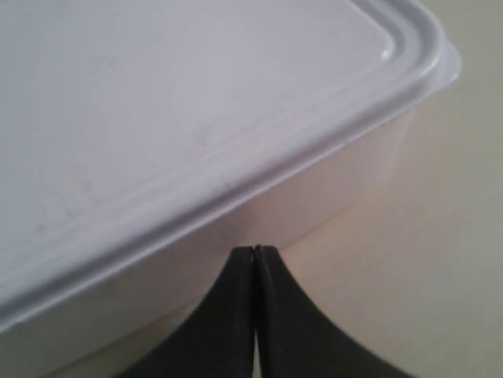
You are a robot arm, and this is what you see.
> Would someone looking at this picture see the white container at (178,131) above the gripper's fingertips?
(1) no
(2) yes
2
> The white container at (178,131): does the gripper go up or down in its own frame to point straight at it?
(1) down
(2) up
2
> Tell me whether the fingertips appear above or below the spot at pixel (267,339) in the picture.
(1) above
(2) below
1
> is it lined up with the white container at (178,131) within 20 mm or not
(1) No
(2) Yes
1
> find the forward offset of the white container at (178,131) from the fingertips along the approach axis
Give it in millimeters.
6 mm
